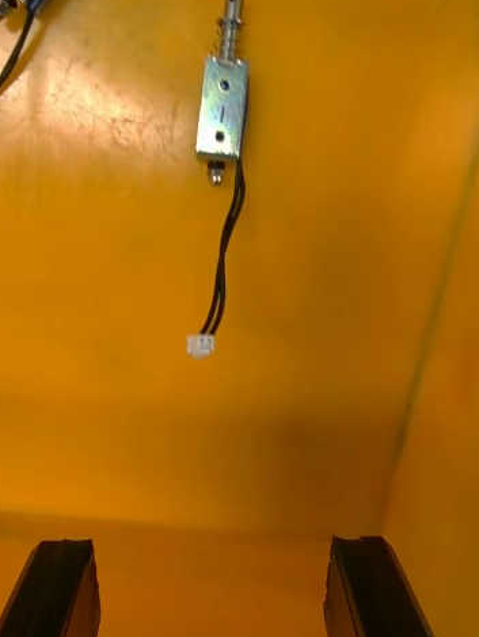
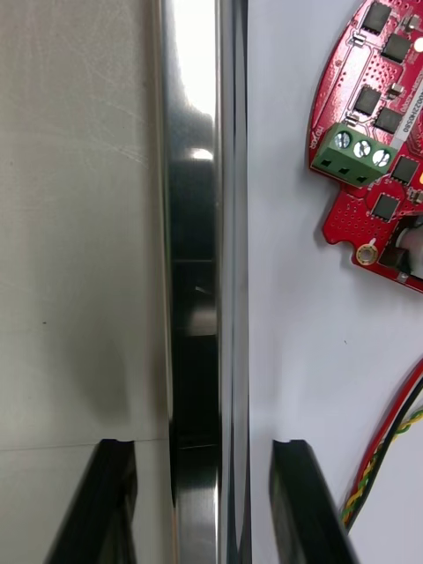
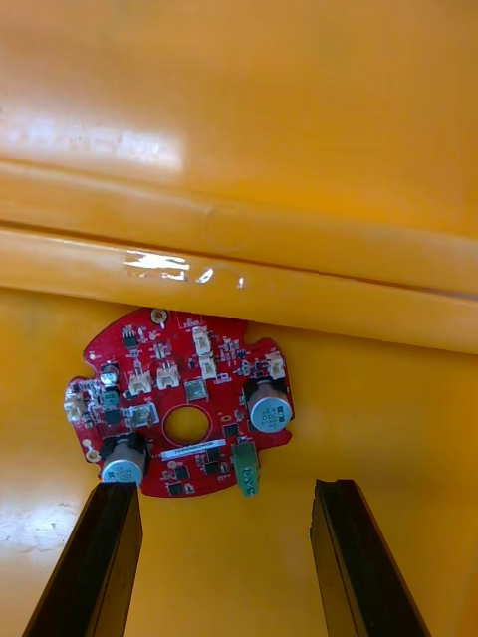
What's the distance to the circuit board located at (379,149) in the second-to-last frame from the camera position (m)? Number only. 0.091
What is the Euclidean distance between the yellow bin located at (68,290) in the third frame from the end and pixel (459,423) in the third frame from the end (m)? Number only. 0.144
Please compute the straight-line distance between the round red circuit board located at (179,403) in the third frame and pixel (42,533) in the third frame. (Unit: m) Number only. 0.093
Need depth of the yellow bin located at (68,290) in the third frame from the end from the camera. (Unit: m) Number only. 0.190
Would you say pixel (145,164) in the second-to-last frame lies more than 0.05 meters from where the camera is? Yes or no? Yes
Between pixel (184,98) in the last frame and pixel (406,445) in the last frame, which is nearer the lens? pixel (184,98) in the last frame
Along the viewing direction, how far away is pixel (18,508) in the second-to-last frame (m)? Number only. 0.121
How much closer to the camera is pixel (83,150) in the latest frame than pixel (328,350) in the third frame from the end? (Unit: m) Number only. 0.051
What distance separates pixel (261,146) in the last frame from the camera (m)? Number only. 0.158
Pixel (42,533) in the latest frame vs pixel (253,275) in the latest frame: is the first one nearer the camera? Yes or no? No
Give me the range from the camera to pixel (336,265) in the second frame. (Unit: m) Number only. 0.110
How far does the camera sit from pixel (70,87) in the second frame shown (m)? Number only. 0.090
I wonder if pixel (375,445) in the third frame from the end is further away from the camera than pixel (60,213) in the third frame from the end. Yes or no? Yes
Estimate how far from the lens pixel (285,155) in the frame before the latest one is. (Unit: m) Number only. 0.100
